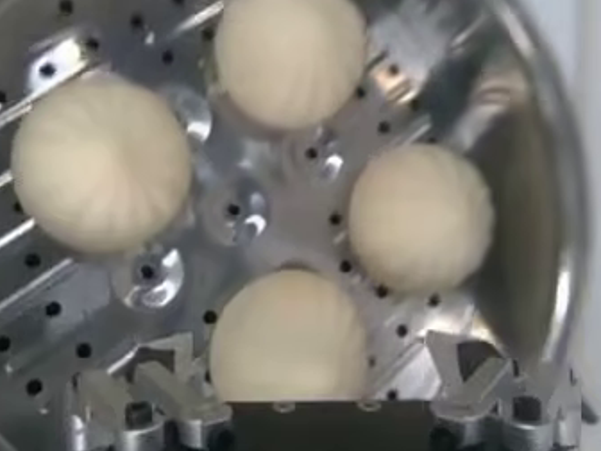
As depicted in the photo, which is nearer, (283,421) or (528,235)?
(283,421)

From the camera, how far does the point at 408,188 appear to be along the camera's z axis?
258 mm

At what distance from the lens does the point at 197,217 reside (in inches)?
10.97

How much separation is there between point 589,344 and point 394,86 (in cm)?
31.6

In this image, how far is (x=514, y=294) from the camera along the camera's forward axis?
10.82 inches

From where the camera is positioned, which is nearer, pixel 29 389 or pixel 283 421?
pixel 283 421

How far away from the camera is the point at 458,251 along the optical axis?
0.26 meters

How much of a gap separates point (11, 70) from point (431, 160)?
0.629 ft

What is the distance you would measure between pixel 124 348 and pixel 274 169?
0.360 feet

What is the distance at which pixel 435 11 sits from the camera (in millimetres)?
288

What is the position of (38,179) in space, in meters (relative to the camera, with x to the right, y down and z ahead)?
(-0.098, -0.017, 0.219)

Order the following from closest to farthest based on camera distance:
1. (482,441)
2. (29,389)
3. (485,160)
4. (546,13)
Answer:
(482,441) → (29,389) → (485,160) → (546,13)

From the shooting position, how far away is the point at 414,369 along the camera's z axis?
30.0 cm

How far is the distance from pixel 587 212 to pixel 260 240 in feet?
0.49

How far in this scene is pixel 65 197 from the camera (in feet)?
0.72

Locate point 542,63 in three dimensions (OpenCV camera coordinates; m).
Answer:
(0.111, -0.074, 0.271)

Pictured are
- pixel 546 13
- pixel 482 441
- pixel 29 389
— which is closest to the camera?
pixel 482 441

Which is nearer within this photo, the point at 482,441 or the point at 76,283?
the point at 482,441

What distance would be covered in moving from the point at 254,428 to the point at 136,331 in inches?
4.89

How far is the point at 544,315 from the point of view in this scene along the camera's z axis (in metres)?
0.26

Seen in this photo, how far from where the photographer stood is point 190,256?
275 millimetres

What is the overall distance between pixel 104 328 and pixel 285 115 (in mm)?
122

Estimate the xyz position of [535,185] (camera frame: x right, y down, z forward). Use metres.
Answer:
(0.107, -0.019, 0.273)
